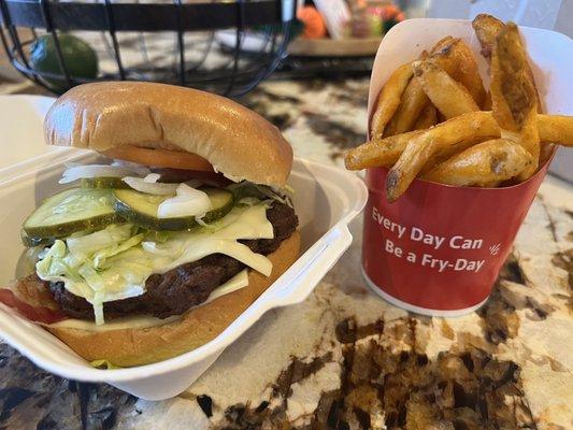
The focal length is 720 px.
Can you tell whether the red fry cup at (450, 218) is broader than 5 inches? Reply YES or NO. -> NO.
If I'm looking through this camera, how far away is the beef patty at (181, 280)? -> Roughly 11.7 inches.
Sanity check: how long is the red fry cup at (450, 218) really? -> Roughly 5.5 inches.
